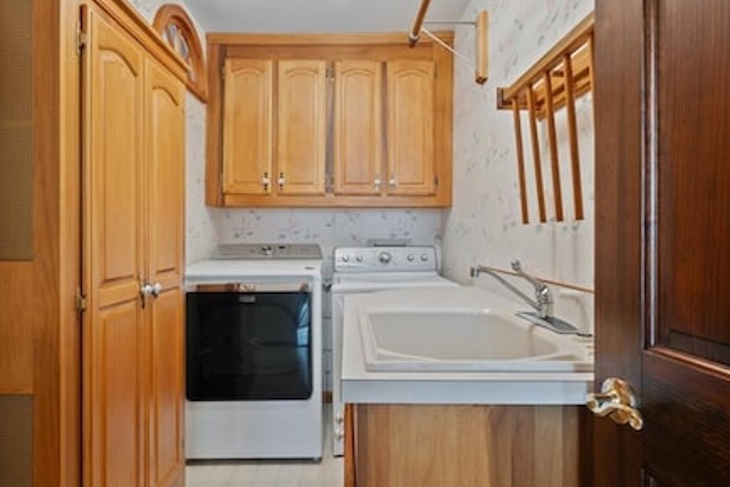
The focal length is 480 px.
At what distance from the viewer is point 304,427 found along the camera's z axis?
8.03 ft

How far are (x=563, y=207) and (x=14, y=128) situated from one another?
57.3 inches

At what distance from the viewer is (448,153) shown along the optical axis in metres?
3.05

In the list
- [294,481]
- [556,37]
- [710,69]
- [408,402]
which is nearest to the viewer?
[710,69]

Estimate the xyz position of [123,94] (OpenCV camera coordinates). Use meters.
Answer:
(-0.70, -0.43, 1.36)

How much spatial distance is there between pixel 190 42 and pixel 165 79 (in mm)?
1214

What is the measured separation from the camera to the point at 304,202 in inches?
119

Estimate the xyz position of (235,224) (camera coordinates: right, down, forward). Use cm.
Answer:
(-89, -13, 327)

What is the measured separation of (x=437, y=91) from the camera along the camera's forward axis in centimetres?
305

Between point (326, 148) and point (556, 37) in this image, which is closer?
point (556, 37)

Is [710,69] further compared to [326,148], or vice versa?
[326,148]

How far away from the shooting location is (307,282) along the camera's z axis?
242 cm

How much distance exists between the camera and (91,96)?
118 cm

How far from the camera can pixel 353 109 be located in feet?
9.90

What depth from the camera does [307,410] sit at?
2442mm

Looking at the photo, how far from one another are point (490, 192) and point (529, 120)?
596 mm

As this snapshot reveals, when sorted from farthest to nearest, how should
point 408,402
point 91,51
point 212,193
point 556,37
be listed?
1. point 212,193
2. point 556,37
3. point 91,51
4. point 408,402

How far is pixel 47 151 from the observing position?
3.52 feet

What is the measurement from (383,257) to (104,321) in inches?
77.8

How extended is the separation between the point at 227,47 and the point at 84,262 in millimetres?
2229

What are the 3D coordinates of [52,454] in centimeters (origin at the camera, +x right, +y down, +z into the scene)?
(-72, 48, 109)

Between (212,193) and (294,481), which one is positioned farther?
(212,193)

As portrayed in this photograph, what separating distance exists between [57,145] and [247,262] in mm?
1765
